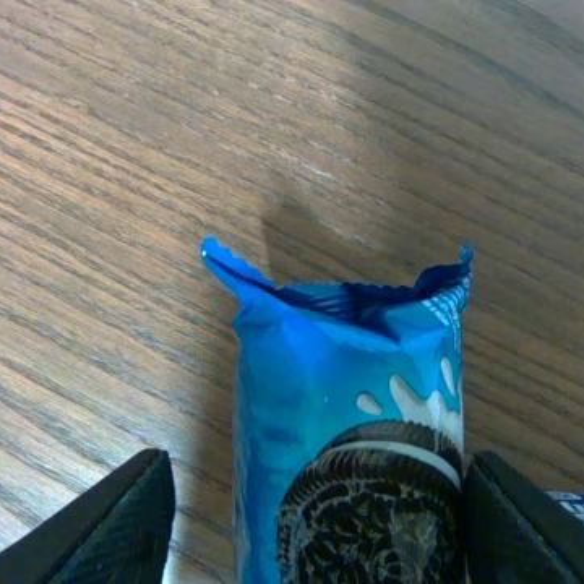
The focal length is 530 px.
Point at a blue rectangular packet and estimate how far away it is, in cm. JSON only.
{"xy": [347, 391], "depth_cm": 8.5}
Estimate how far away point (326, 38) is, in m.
0.14
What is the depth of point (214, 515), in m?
0.12
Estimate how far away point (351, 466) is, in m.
0.08
